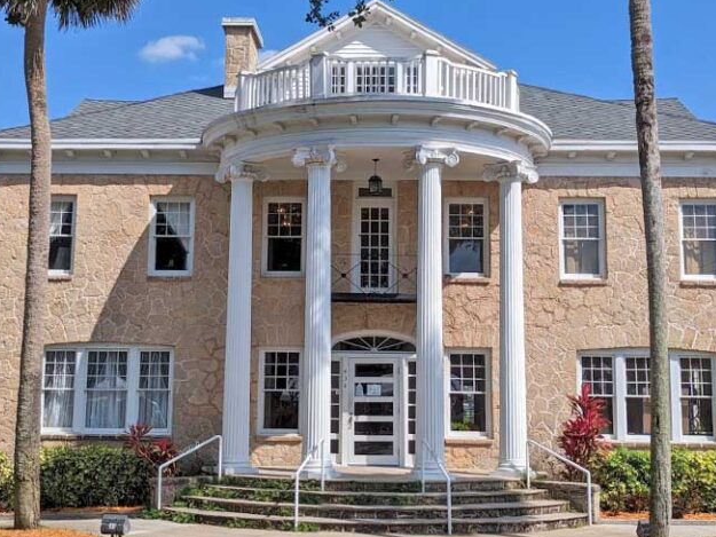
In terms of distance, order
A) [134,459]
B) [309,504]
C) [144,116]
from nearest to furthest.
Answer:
1. [309,504]
2. [134,459]
3. [144,116]

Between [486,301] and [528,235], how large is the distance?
174 cm

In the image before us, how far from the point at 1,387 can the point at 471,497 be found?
1061 cm

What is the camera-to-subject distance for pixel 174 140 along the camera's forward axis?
19.8 m

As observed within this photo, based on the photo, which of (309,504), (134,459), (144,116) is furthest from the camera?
(144,116)

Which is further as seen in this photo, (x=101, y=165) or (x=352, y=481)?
(x=101, y=165)

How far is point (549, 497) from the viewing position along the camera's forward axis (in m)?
16.6

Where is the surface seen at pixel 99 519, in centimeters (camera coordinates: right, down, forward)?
(-472, 458, 1625)

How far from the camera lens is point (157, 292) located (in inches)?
782

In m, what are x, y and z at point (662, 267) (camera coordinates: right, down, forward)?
(4.03, -0.02, 11.95)

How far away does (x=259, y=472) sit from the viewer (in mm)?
17644

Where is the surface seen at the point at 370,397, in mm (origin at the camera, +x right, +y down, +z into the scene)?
(275, 2836, 19651)

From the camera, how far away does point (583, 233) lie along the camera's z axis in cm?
1998

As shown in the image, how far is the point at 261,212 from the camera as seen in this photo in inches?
796

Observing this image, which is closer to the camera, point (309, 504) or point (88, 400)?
point (309, 504)

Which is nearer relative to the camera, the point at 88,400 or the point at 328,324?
the point at 328,324

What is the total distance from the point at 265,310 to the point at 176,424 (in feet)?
10.2

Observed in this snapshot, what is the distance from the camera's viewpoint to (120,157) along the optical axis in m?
20.1

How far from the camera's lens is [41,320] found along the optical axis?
13.6 m

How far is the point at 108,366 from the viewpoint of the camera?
65.4 ft

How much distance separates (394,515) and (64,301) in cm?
929

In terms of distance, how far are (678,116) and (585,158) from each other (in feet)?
12.5

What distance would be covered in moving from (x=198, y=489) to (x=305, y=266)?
571 centimetres
